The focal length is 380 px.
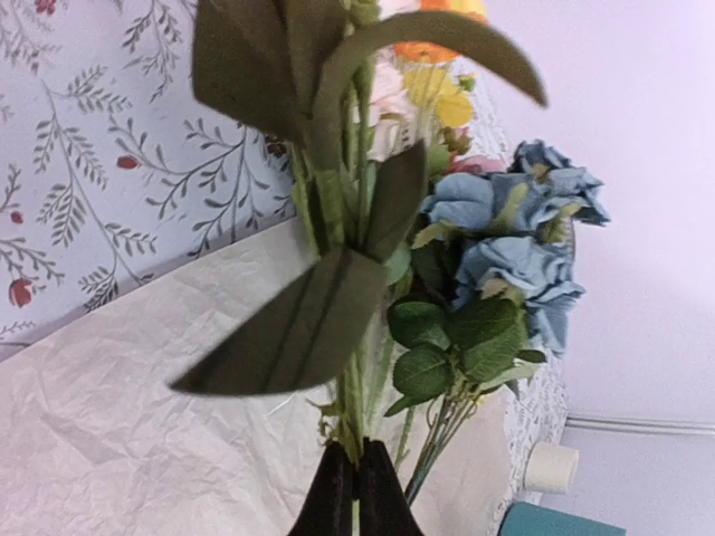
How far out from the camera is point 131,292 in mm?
157

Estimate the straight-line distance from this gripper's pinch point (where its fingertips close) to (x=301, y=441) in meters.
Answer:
0.150

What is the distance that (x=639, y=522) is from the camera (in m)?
0.549

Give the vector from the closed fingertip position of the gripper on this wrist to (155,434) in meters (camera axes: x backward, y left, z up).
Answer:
(-0.064, 0.098, -0.033)

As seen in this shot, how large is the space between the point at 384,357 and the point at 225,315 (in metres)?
0.132

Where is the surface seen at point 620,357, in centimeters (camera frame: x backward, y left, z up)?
(-65.6, -56.5, -20.1)

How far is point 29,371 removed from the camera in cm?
11.8

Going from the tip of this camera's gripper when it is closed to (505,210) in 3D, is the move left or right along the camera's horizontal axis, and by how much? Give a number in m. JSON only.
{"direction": "right", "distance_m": 0.091}

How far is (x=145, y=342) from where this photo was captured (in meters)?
0.161

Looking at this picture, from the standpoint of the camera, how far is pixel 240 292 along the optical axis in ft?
0.653

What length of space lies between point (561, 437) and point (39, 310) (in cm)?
110.2

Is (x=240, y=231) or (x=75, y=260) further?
(x=240, y=231)

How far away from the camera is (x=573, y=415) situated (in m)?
0.851

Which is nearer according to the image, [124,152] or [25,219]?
[25,219]

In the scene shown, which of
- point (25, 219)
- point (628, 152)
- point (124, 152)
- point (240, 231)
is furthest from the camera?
point (628, 152)

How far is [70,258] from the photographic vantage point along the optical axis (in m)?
0.138

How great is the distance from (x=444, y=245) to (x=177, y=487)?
220 mm

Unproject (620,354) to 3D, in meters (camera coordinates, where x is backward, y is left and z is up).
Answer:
(-0.651, -0.560, -0.193)

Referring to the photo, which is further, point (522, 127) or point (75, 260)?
point (522, 127)

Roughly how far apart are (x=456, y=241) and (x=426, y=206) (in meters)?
0.034

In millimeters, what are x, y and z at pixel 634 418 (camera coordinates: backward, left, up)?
(-733, -712, -395)

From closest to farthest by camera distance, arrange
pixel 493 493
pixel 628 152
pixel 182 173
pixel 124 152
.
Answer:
pixel 124 152 → pixel 182 173 → pixel 628 152 → pixel 493 493

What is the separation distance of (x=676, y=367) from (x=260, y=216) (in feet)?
2.783

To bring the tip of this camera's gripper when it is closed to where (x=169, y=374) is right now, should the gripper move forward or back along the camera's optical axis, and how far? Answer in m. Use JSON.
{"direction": "forward", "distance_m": 0.073}

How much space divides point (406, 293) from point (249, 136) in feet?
0.506

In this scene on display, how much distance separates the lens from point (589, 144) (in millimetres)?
454

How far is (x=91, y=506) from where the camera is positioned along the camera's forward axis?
0.410 feet
